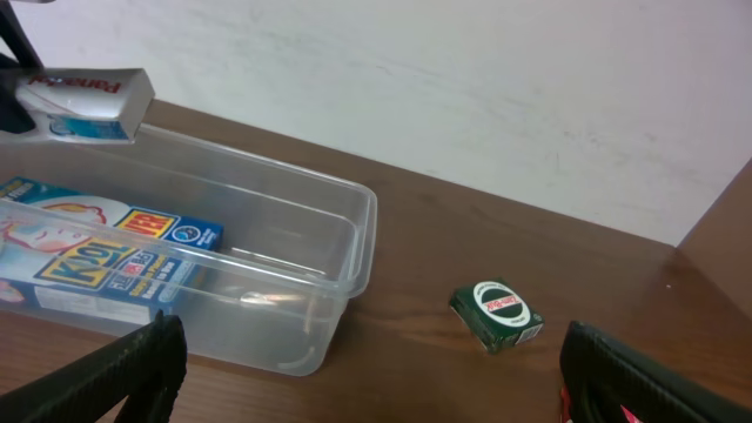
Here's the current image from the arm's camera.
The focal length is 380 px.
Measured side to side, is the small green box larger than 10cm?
No
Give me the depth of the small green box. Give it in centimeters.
33.8
